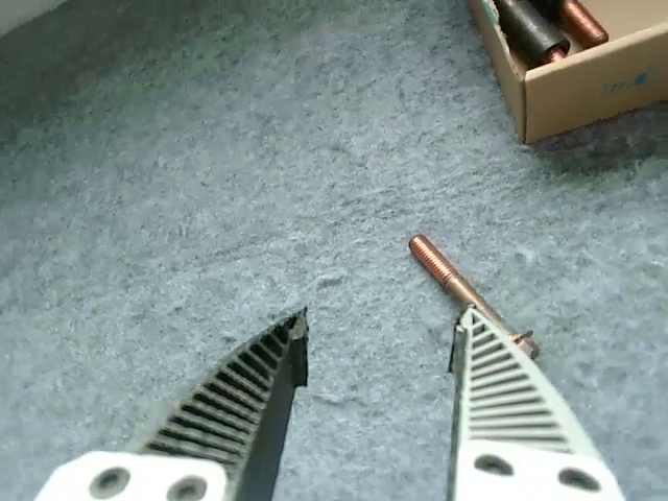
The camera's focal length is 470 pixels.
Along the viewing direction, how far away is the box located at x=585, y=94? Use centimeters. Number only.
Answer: 19.6
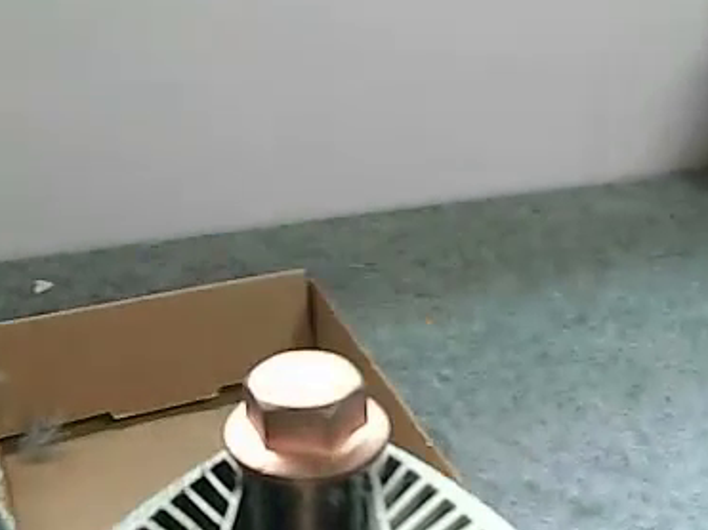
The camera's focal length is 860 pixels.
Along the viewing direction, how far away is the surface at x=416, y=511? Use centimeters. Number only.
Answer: 10.8
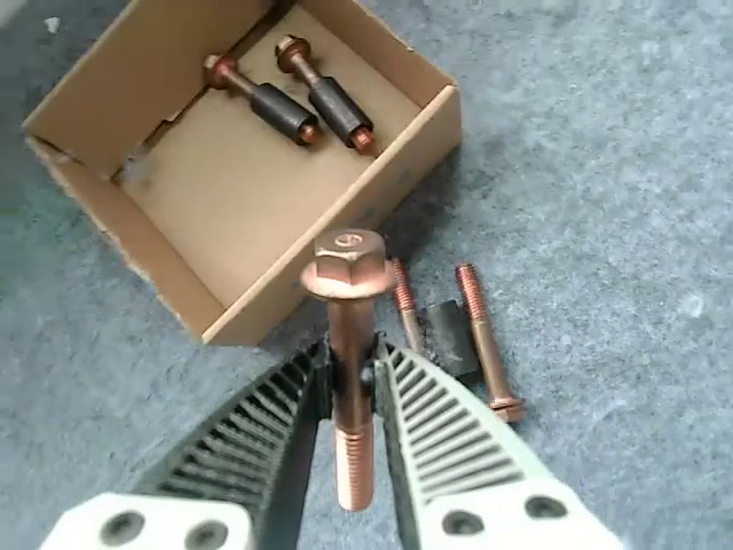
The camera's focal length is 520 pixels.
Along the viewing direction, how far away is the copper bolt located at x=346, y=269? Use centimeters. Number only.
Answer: 11.1
